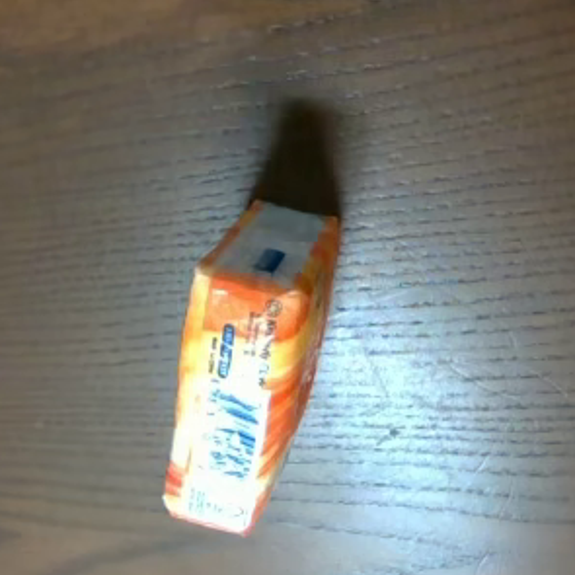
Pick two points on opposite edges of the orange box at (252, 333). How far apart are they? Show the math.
Physical span ≈ 8.5 cm
Edge pixels: (214, 526), (278, 207)
Span in pixels = √((278 − 214)² + (526 − 207)²) = 325 px
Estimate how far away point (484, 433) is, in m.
0.20
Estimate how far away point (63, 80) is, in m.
0.18
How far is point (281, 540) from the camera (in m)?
0.23
